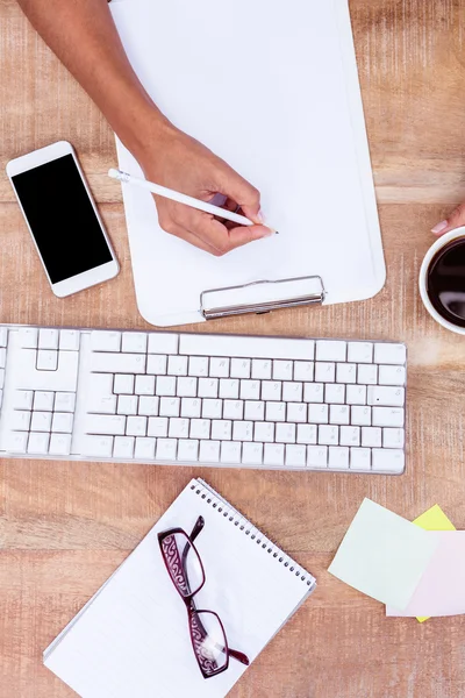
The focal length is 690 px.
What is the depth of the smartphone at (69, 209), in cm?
84.6
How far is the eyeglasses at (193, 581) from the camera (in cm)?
83.1
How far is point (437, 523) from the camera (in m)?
0.845
